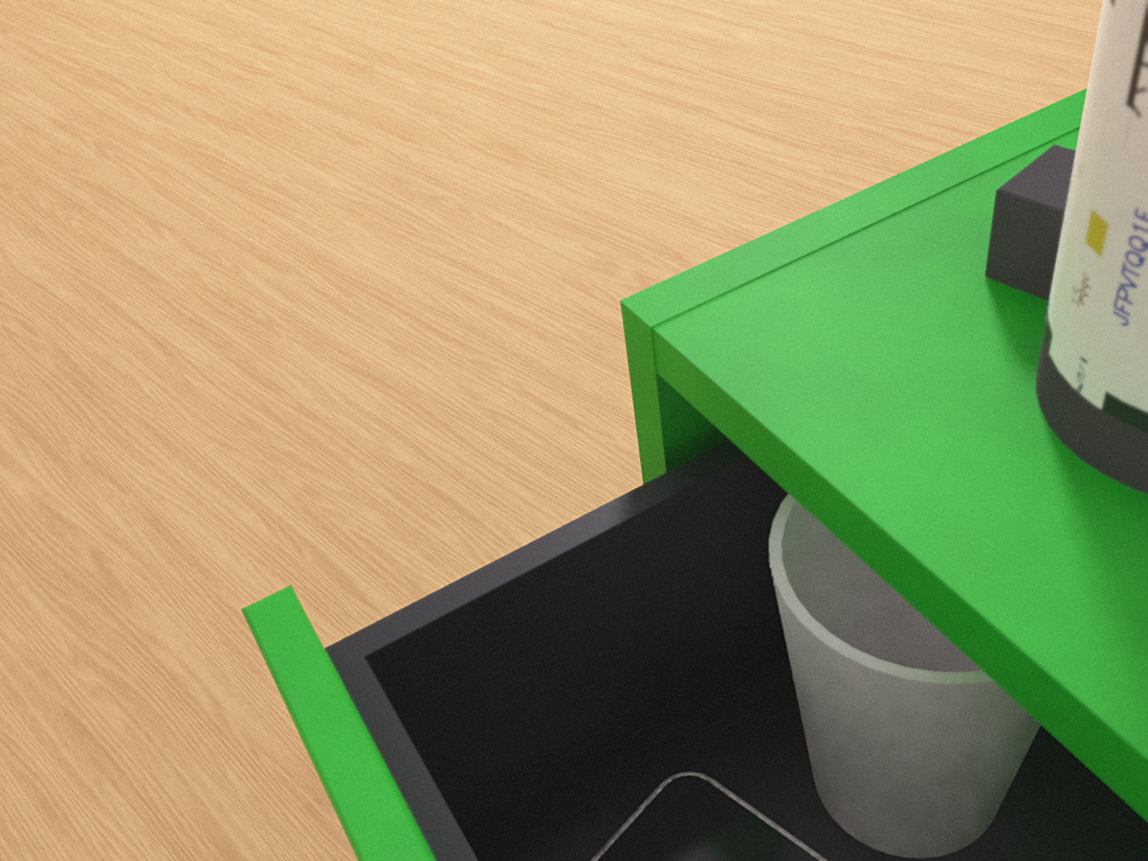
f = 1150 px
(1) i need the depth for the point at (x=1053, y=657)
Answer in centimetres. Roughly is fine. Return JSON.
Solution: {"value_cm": 20}
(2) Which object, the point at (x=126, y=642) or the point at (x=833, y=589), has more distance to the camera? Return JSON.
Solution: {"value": "point at (x=126, y=642)"}
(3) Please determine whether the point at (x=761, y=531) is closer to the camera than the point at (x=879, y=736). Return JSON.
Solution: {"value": false}
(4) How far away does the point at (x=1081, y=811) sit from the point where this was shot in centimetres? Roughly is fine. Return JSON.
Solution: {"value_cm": 32}
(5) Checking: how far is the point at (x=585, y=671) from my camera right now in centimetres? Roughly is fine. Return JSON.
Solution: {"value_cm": 32}
